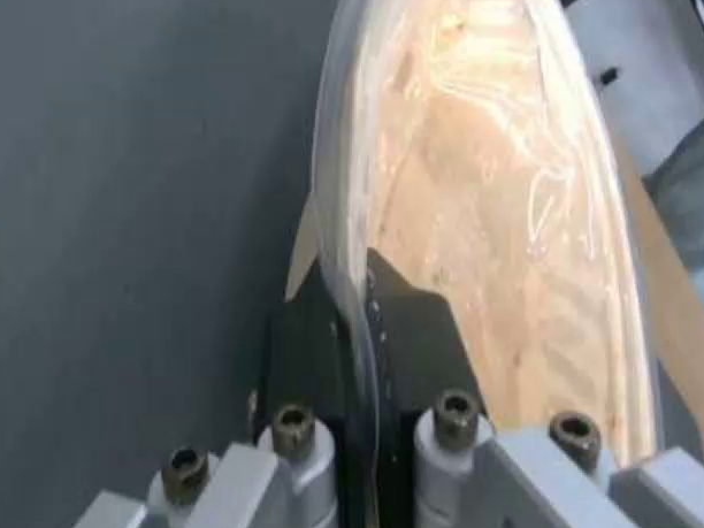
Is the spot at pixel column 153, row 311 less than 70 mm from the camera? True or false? False
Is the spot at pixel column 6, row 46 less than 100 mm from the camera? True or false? False
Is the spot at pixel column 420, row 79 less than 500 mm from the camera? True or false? True
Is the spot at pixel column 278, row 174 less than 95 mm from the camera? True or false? False
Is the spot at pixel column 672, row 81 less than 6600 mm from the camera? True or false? True
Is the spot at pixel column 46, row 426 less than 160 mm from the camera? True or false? True
